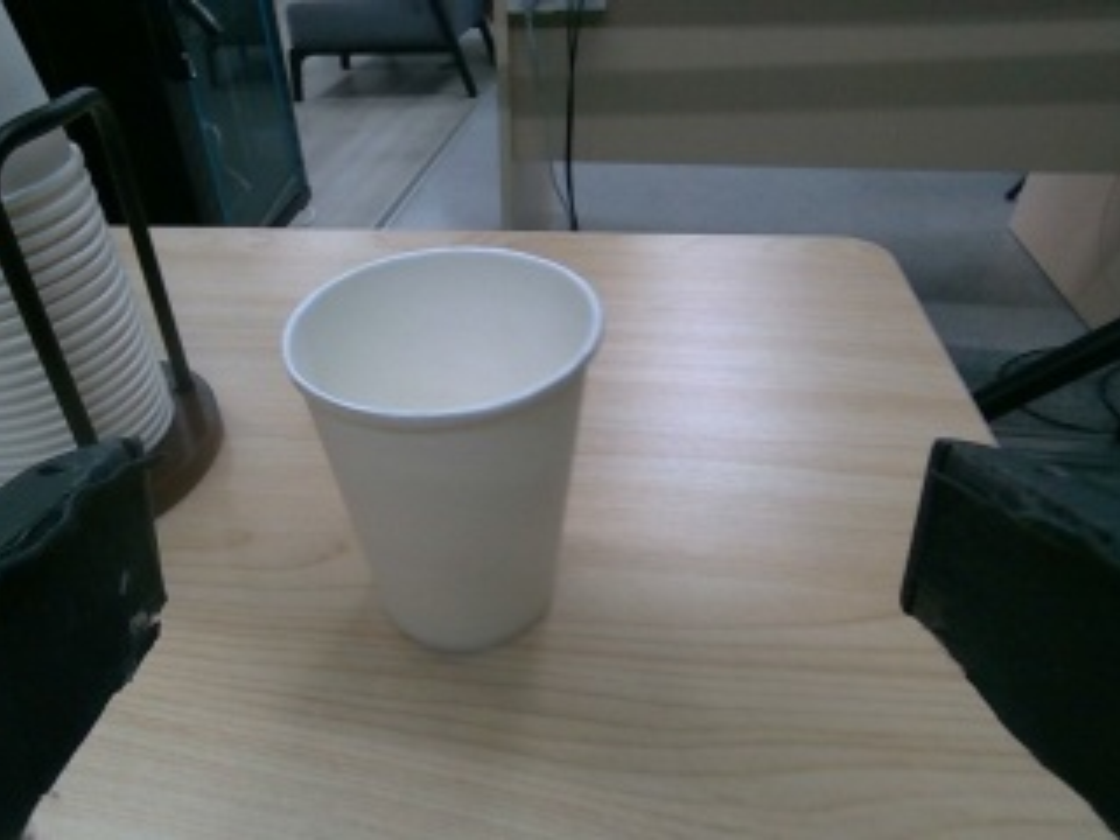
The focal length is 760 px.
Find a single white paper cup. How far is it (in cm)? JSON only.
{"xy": [446, 435], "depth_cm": 15.1}
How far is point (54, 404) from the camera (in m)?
0.238
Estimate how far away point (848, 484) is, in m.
0.253
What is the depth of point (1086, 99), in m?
1.218
